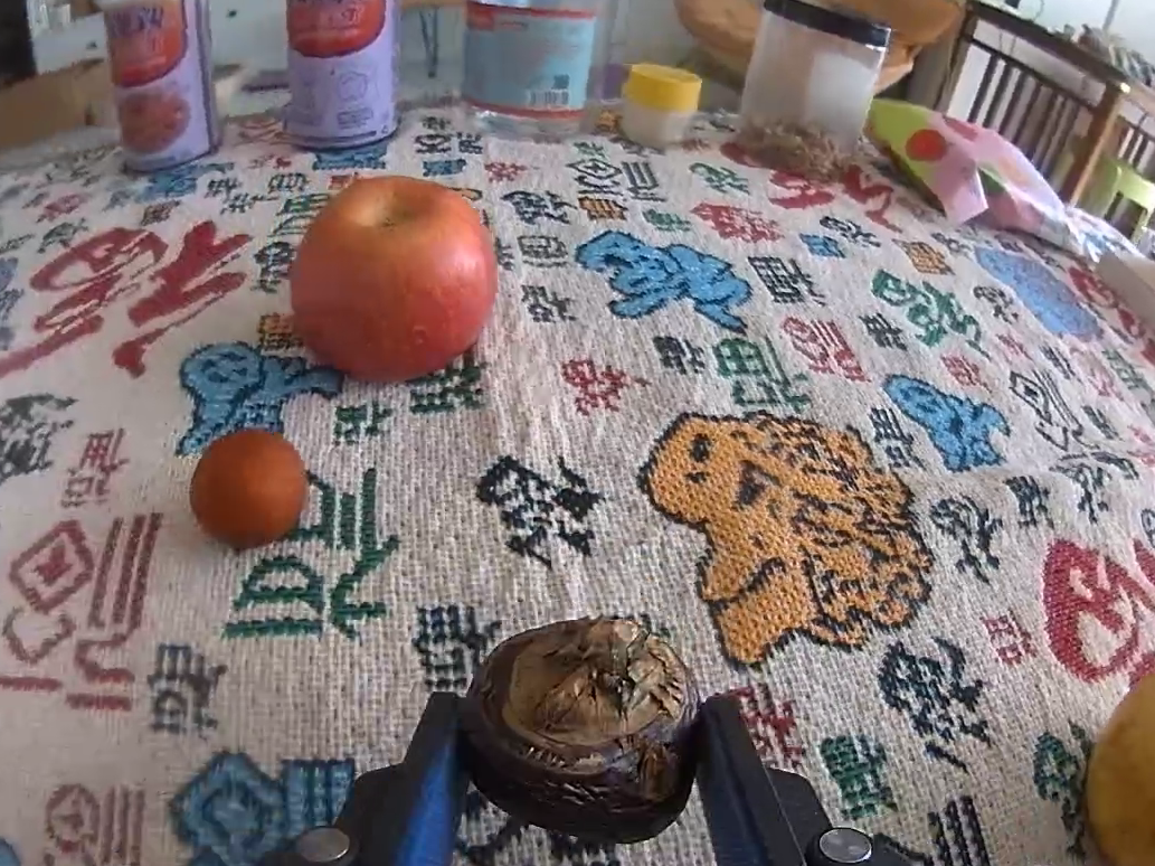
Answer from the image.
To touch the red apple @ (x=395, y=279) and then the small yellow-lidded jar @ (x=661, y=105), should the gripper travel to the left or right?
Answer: Right.
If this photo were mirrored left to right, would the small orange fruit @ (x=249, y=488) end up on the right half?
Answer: Yes.
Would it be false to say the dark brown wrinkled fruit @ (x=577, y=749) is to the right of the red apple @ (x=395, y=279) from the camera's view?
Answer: No.
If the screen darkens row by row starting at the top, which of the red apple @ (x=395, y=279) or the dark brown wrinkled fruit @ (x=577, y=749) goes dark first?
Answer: The red apple.
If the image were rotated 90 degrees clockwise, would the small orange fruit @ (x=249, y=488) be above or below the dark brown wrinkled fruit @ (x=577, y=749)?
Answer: Above.
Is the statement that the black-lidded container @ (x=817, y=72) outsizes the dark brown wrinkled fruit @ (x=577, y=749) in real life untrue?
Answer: No.
